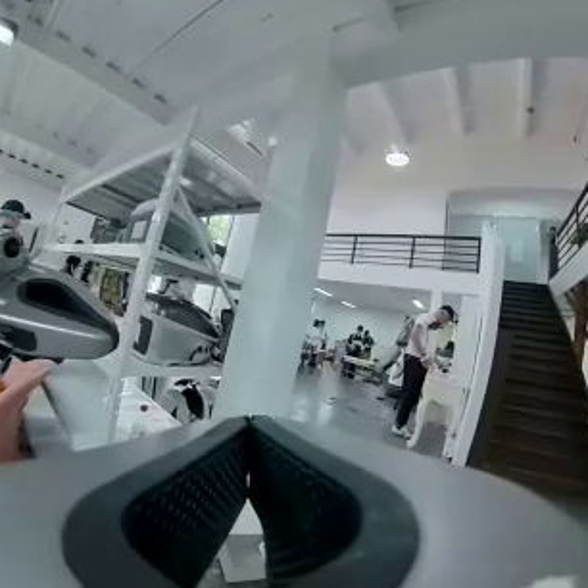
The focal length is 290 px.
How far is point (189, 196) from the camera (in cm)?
164.4
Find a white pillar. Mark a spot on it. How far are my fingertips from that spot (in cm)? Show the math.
Where the fingertips would meet: pixel (241, 413), depth ≈ 10.7 cm
White pillar: pixel (287, 237), depth ≈ 117.8 cm
Forward = object depth − fingertip depth = 117.8 − 10.7 = 107.1 cm
Right of the fingertips ≈ 12.1 cm
Down from the fingertips ≈ -21.7 cm
Straight-line distance = √(forward² + right² + down²) = √(107.1² + 12.1² + (-21.7)²) = 109.9 cm
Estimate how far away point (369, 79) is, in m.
1.355
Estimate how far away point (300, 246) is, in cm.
119.4
